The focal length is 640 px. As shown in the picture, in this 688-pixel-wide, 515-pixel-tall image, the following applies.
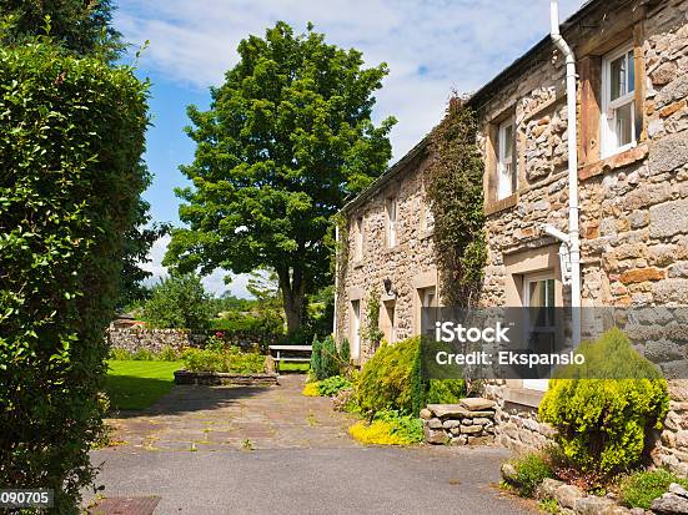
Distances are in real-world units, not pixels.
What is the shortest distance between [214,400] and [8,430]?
1133 centimetres

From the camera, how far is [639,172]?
668 cm

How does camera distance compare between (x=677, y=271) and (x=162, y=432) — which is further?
(x=162, y=432)

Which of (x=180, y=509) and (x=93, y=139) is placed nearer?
(x=93, y=139)

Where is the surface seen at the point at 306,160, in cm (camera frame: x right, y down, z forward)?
(-151, -394, 2585)

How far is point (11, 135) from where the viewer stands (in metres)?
4.09

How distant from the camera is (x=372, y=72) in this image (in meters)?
28.6

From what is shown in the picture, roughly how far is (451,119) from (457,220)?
6.12ft

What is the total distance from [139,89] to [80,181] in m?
0.96

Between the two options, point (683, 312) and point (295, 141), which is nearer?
point (683, 312)

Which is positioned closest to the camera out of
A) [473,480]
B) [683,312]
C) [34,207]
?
[34,207]

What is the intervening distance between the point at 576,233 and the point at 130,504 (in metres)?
5.70

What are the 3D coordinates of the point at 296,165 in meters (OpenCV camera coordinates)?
(-2.02, -3.95, 27.28)

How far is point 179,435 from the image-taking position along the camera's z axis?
10.3 meters

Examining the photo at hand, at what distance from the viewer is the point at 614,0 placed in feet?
23.3

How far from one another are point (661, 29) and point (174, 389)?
14803 millimetres

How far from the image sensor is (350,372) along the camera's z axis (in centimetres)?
1776

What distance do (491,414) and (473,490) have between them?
2.91m

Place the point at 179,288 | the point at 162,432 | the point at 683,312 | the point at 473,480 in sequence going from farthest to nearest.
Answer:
1. the point at 179,288
2. the point at 162,432
3. the point at 473,480
4. the point at 683,312

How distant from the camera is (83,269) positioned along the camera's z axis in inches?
168

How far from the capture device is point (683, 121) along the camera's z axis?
240 inches

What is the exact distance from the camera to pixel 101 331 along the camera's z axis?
14.8ft

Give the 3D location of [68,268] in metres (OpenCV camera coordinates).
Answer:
(-1.78, 0.07, 4.14)
